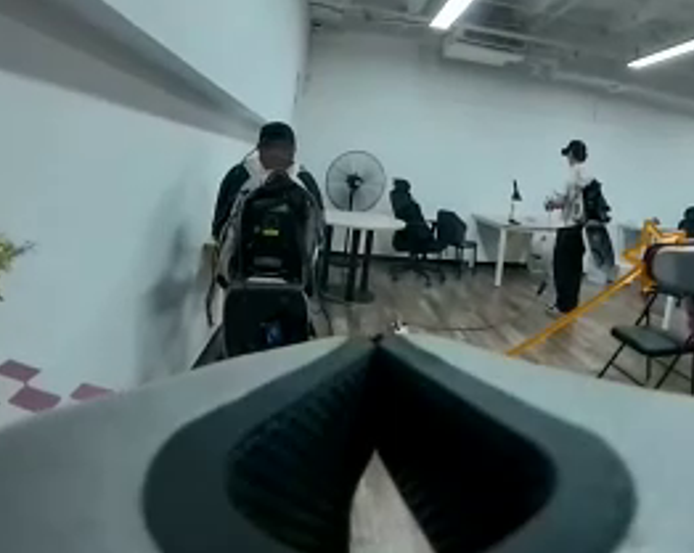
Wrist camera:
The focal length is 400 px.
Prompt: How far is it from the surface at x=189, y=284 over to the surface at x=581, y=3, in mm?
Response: about 4635mm

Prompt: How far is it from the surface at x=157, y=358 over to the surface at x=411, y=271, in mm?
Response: about 3376mm

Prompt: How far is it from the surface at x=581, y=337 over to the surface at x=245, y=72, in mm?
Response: about 3364mm

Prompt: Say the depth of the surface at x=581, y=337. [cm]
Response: about 330.6cm

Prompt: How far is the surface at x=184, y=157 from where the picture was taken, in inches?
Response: about 62.7in

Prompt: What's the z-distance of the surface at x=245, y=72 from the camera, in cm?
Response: about 172.1cm

